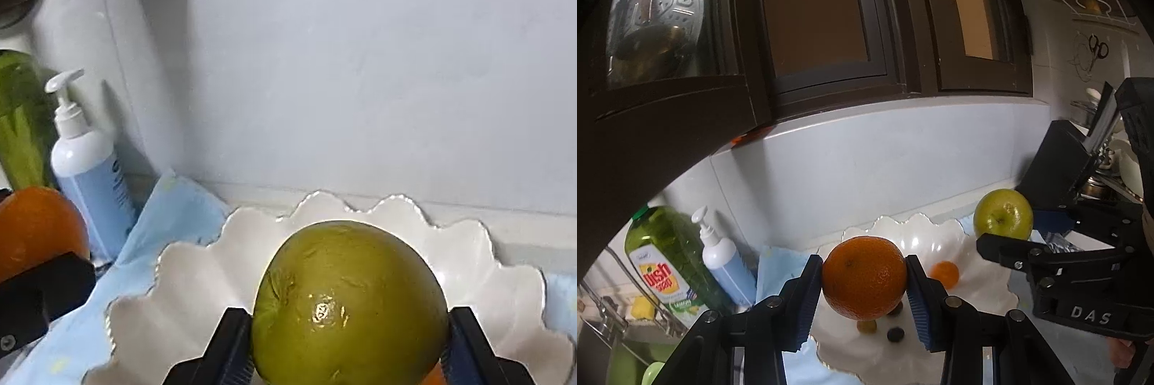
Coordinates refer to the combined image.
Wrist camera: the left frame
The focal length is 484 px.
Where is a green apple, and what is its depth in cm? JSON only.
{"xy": [349, 317], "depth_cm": 9.4}
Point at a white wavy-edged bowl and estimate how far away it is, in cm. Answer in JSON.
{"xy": [529, 299], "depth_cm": 28.1}
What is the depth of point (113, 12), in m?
0.348
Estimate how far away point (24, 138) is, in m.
0.344
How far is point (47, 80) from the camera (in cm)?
37.7
